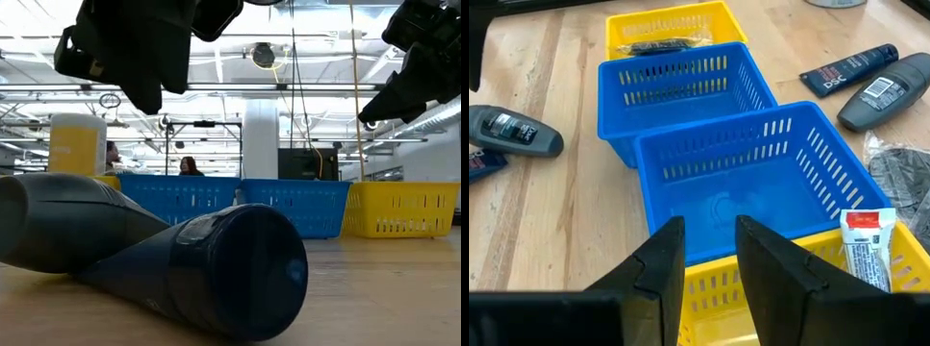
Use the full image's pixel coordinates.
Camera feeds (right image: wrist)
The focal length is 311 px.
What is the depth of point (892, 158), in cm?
27.2
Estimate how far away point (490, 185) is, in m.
0.302
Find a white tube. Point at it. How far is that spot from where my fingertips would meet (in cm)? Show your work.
Where the fingertips would meet: at (709, 227), depth ~ 10.9 cm
White tube: at (868, 244), depth ~ 17.3 cm
Forward = object depth - fingertip depth = 17.3 - 10.9 = 6.4 cm
Right of the fingertips ~ 9.6 cm
Down from the fingertips ~ 2.1 cm
Total distance = sqrt(forward**2 + right**2 + down**2) = sqrt(6.4**2 + 9.6**2 + 2.1**2) = 11.7 cm
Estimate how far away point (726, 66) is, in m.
0.336
